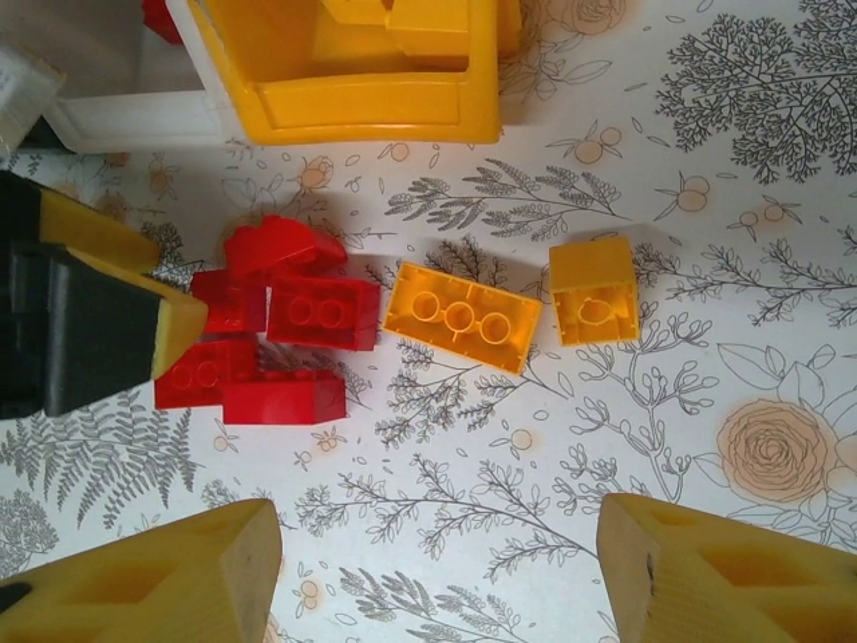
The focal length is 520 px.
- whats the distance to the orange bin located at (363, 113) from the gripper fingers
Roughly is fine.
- 18 centimeters
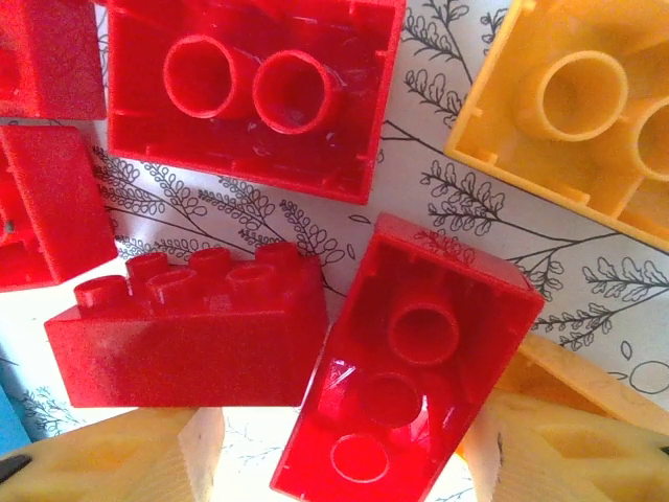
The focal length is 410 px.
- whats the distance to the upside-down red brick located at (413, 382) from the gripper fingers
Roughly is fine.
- 2 centimeters
